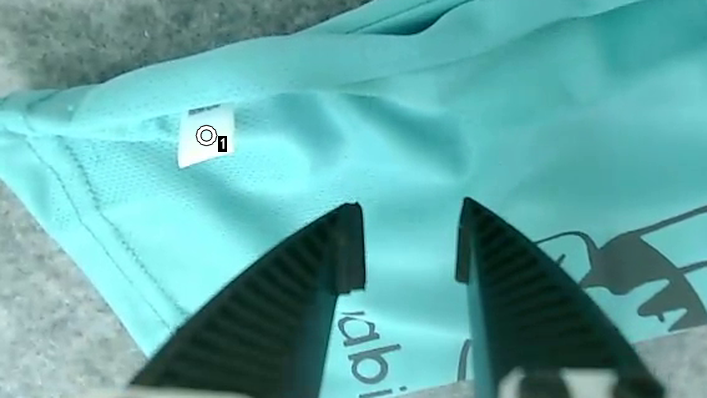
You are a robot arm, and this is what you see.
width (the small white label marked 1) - 1.2 cm
